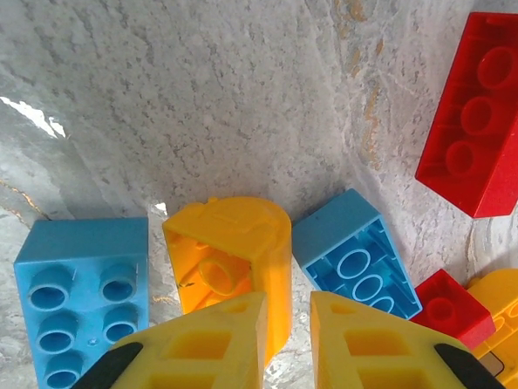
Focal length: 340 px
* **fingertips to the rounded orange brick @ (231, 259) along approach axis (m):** 0.006
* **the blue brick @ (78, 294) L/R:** left
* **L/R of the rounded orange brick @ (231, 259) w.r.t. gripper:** left
